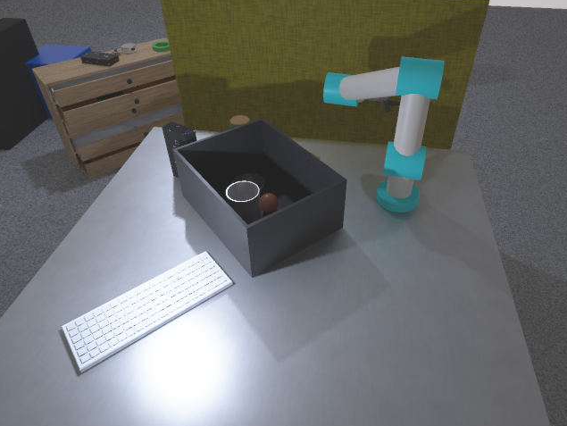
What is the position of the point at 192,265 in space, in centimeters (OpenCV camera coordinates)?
(-22.8, 13.2, 108.9)

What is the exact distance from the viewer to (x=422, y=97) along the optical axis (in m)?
1.050

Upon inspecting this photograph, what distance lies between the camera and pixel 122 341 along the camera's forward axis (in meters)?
0.937

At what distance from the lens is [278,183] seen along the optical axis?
1349 mm

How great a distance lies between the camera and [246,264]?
1.064 metres

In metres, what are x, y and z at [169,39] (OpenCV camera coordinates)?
(-0.457, -0.693, 1.695)

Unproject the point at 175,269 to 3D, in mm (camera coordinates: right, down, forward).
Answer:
(-268, 139, 1079)

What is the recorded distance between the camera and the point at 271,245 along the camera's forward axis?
1.046 meters

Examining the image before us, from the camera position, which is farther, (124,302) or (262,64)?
(262,64)

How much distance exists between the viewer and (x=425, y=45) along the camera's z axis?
152.8cm

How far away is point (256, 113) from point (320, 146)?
46.7cm

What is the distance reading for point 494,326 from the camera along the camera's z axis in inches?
37.22

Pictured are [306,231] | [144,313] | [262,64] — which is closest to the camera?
[144,313]

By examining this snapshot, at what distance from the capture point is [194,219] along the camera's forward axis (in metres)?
1.240

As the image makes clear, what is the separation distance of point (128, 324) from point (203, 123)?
3.827 ft

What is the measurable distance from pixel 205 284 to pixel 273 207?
0.301m

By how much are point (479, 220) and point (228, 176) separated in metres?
0.773

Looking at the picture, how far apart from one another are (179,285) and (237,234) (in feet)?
0.600

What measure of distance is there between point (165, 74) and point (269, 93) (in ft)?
3.128

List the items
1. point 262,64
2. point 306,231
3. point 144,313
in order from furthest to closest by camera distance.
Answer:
point 262,64
point 306,231
point 144,313

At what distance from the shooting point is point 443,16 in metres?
1.452
